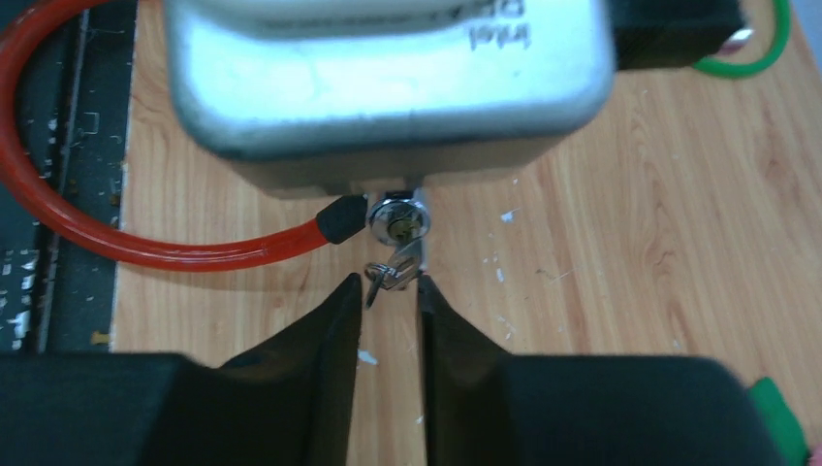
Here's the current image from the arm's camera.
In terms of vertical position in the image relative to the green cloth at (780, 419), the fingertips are further up.
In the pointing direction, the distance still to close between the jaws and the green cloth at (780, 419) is 1.2 cm.
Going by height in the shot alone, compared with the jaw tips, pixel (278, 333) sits lower.
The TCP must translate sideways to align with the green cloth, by 28.5 cm to the right.
